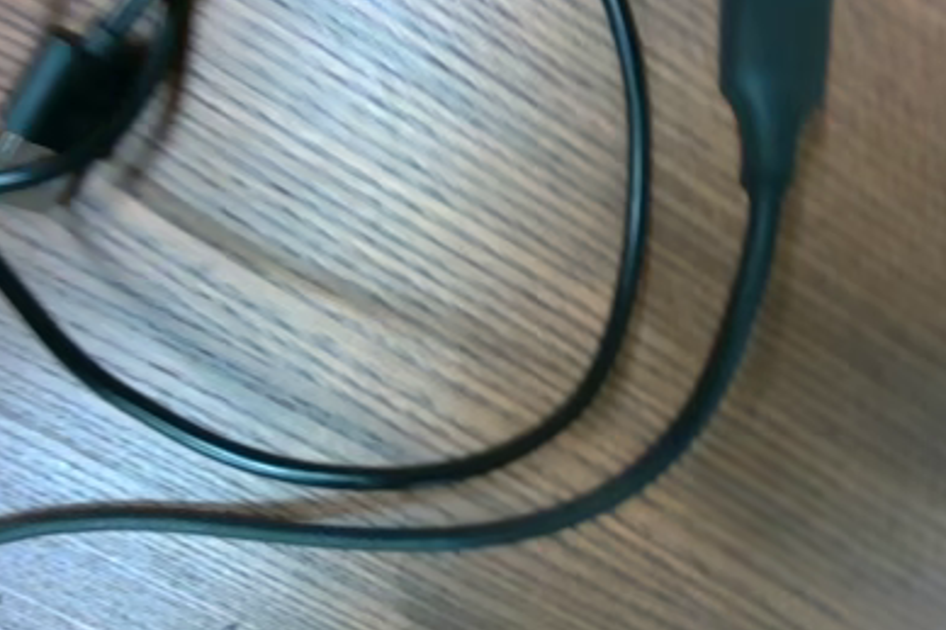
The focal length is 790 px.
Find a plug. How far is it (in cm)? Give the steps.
Pixel: (784, 13)
Opposite edges: (723, 79), (825, 79)
Span in the image = 825 − 723 = 102 px
Actual span ≈ 1.6 cm
Distance = focal length × actual span / span in the image = 790 × 1.6 / 102 = 12.4 cm
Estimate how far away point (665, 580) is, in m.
0.146
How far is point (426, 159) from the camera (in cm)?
12.8
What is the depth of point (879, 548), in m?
0.142
